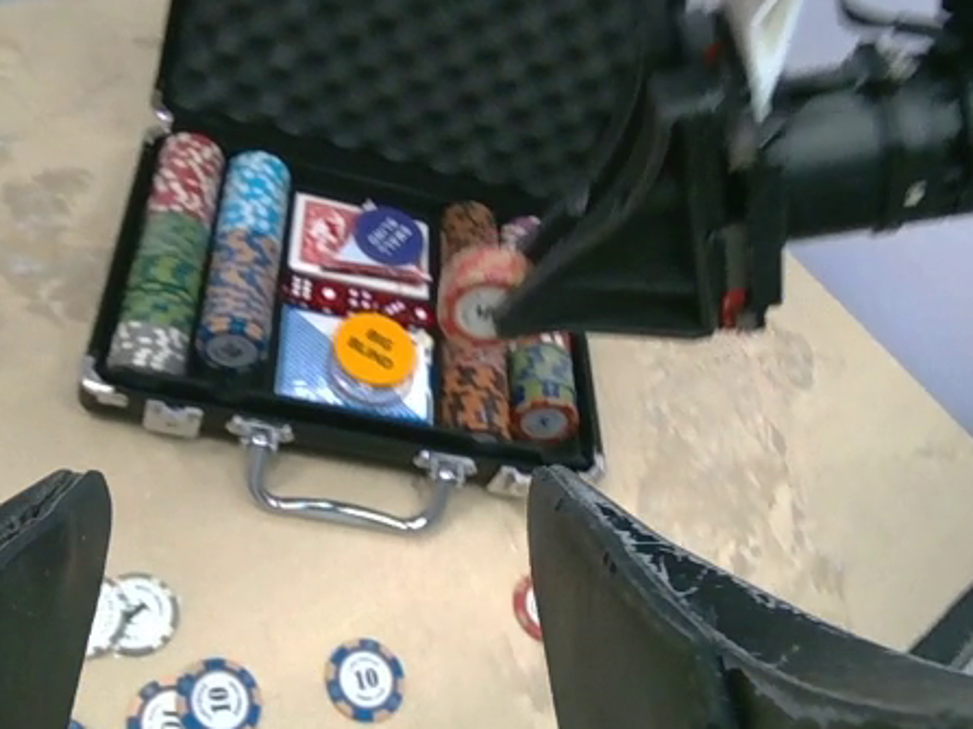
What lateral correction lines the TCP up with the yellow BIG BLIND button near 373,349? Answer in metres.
right 0.013 m
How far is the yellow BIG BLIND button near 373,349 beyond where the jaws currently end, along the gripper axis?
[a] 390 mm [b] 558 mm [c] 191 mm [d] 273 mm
d
